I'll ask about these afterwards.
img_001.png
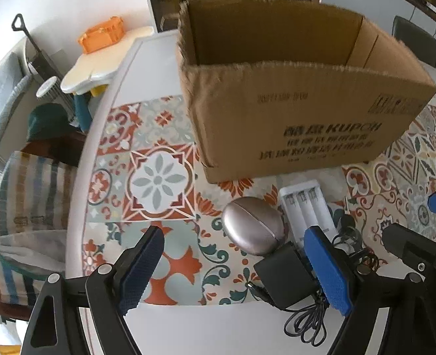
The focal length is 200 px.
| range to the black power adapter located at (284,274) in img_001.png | 15.1 cm. |
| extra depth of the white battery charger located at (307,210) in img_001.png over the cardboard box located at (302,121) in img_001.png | 6.3 cm. |
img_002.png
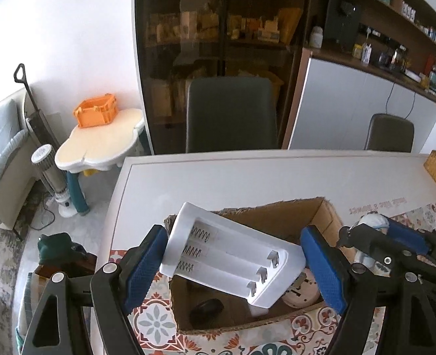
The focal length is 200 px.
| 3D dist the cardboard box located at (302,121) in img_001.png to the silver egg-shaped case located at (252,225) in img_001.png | 9.8 cm. |
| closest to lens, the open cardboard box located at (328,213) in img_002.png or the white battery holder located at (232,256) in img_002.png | The white battery holder. |
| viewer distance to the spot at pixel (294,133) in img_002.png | 107.1 cm. |
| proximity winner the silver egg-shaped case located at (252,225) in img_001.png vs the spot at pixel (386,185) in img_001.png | The silver egg-shaped case located at (252,225) in img_001.png. |
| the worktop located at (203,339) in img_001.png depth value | 15.4 cm. |
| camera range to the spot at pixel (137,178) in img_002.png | 51.2 cm. |
